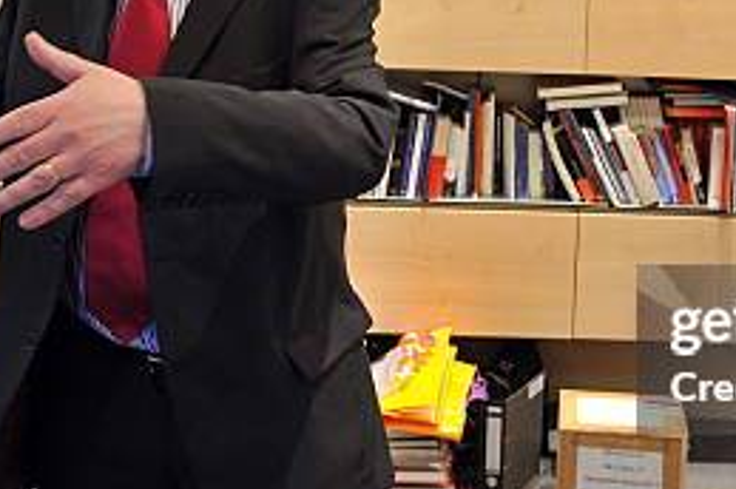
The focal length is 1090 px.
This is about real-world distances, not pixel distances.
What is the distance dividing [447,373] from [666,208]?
2.58 feet

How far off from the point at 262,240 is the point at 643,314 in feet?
1.60

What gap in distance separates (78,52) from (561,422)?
1950 millimetres

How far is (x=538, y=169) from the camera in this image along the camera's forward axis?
126 inches

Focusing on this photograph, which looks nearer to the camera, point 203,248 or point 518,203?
point 203,248

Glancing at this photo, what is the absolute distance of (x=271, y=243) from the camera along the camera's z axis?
1331mm

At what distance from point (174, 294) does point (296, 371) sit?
0.18 metres

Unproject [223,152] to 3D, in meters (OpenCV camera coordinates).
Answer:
(-0.12, -0.08, 0.96)

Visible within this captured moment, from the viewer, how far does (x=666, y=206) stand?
3114mm

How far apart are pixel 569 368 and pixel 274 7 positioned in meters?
2.46

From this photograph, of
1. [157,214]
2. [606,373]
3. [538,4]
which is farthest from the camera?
[606,373]

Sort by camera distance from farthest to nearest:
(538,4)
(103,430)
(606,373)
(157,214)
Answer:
(606,373), (538,4), (103,430), (157,214)

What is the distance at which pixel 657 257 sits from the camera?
310 centimetres

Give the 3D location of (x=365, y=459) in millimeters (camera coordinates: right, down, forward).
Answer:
(-1, 278, 1462)

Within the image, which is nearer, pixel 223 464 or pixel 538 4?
pixel 223 464

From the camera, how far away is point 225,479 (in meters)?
1.38

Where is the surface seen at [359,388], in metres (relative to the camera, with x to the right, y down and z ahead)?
(-0.01, 0.19, 1.47)

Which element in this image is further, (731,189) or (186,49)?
(731,189)

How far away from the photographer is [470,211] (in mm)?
3141

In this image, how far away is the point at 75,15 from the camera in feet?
4.63

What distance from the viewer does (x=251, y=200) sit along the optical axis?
40.6 inches

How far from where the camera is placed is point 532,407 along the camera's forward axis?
126 inches

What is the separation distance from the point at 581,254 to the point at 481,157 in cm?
40
